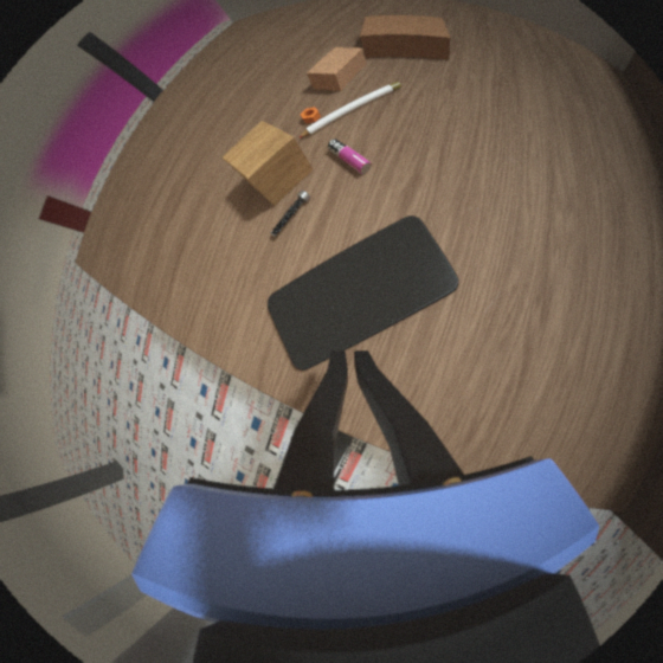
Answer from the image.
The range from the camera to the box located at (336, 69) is 191 mm.
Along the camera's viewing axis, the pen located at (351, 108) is 209 mm out.
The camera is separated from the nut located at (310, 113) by 224 mm.
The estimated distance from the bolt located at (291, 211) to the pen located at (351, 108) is 148 mm.
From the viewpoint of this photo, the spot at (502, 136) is 172 mm away.
